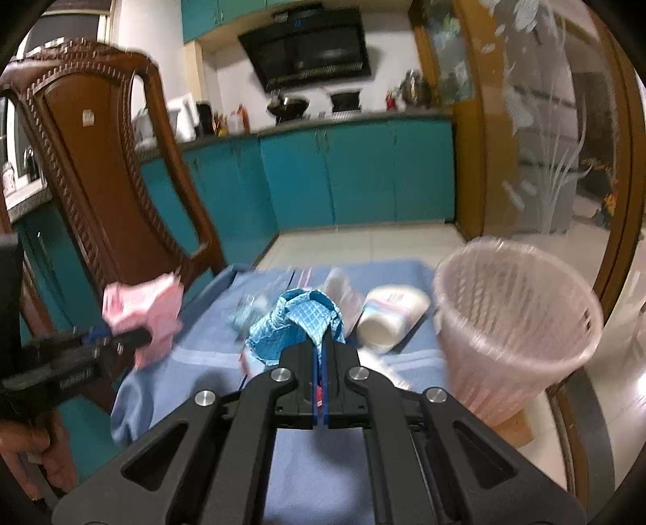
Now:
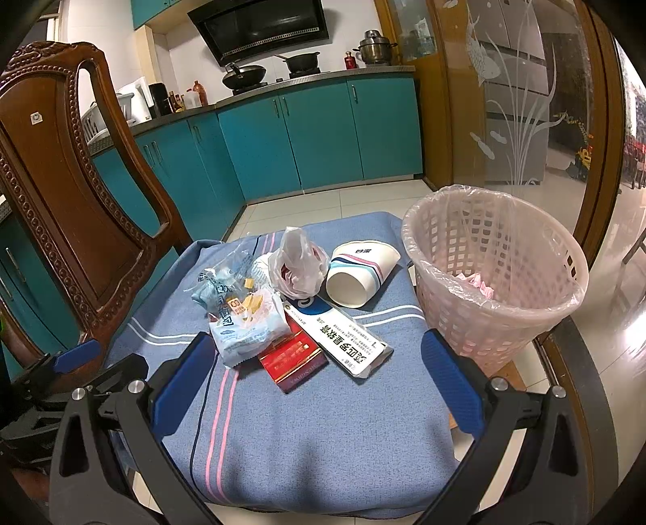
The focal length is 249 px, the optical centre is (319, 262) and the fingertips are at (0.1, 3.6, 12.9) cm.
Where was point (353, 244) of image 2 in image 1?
[387, 290]
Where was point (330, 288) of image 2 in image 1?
[361, 330]
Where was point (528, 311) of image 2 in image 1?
[541, 363]
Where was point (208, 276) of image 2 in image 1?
[247, 303]
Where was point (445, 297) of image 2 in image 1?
[466, 346]
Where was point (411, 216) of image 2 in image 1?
[443, 267]
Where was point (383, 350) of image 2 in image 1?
[407, 389]
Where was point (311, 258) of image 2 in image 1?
[350, 301]
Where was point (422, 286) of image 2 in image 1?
[446, 334]
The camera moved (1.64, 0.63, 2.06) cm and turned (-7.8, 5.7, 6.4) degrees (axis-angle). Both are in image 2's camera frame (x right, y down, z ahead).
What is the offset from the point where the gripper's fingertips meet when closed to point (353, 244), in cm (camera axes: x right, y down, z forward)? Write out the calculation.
Same point in image 1: (387, 290)
Lens distortion: small
With the camera's turn undone = (387, 290) rotated by (7.8, -5.7, -6.4) degrees = (362, 250)
Parallax in x = 362 − 353 = 9 px, too small to triangulate
Estimated depth ≈ 32.8 cm
Right of the camera = (x − centre x) × depth / focal length = (353 − 319) × 32.8 / 249 = 4.5 cm
Down from the camera = (y − centre y) × depth / focal length = (244 − 262) × 32.8 / 249 = -2.4 cm
Offset = (right, down, depth) − fingertips = (4.5, -2.4, 32.8) − (0.1, 3.6, 12.9) = (4.4, -6.0, 19.9) cm
Is that point where the fingertips would close? no
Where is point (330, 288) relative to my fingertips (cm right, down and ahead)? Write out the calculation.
Same point in image 1: (361, 330)
Lens distortion: too large to triangulate
Estimated depth ≈ 27.9 cm
Right of the camera = (x − centre x) × depth / focal length = (330 − 319) × 27.9 / 249 = 1.2 cm
Down from the camera = (y − centre y) × depth / focal length = (288 − 262) × 27.9 / 249 = 2.9 cm
Offset = (right, down, depth) − fingertips = (1.2, 2.9, 27.9) − (0.1, 3.6, 12.9) = (1.1, -0.7, 15.0) cm
Is that point where the fingertips would close? no
